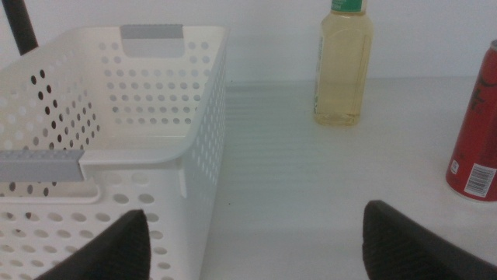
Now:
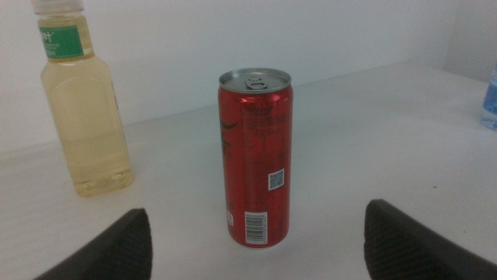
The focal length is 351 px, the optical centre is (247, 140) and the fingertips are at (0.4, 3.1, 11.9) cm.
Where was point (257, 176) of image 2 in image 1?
out of view
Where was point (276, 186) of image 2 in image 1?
out of view
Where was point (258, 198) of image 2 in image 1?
[493, 155]
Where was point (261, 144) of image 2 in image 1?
out of view
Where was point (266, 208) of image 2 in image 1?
out of view
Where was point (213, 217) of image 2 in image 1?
[429, 165]
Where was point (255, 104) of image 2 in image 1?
out of view
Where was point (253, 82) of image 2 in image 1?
out of view
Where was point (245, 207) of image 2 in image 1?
[476, 159]
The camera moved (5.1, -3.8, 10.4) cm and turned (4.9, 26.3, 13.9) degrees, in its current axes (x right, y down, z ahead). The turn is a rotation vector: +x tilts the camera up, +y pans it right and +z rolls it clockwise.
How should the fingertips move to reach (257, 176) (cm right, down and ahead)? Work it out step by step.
Match in image 1: out of view, so can't triangulate
Depth by eye ≈ 27.1 cm
Right of the camera = (x - centre x) × depth / focal length = (257 - 247) × 27.1 / 351 = 0.8 cm
Down from the camera = (y - centre y) × depth / focal length = (176 - 140) × 27.1 / 351 = 2.8 cm
From the fingertips = (right, down, depth) - fingertips = (0.8, 2.8, 27.1) - (0.4, 3.1, 11.9) = (0.4, -0.3, 15.2) cm
Would closing now pinch that exact spot? no
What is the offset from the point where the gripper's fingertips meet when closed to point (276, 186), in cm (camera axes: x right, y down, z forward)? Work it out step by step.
Match in image 1: out of view, so can't triangulate
Depth by eye ≈ 27.9 cm
Right of the camera = (x - centre x) × depth / focal length = (276 - 247) × 27.9 / 351 = 2.3 cm
Down from the camera = (y - centre y) × depth / focal length = (186 - 140) × 27.9 / 351 = 3.7 cm
From the fingertips = (right, down, depth) - fingertips = (2.3, 3.7, 27.9) - (0.4, 3.1, 11.9) = (1.9, 0.6, 16.0) cm
Would closing now pinch that exact spot? no
